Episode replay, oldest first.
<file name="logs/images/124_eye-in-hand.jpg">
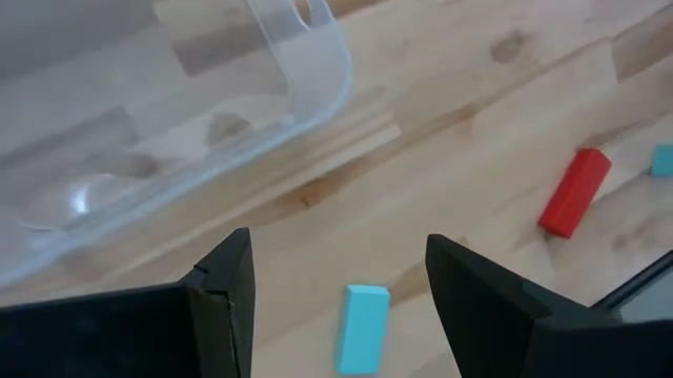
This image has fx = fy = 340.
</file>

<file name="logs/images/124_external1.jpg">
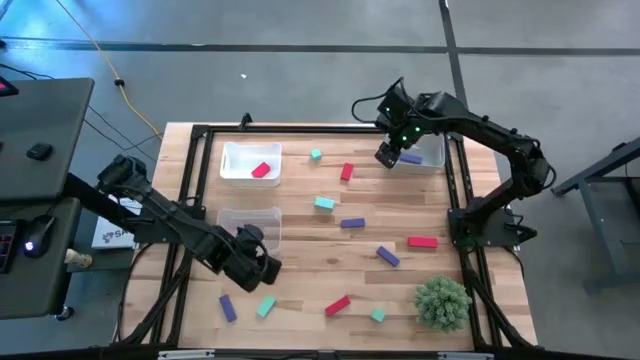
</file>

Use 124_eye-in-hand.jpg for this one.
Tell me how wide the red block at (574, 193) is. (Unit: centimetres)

2.9

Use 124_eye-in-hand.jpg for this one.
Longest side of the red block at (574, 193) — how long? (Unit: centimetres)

7.8

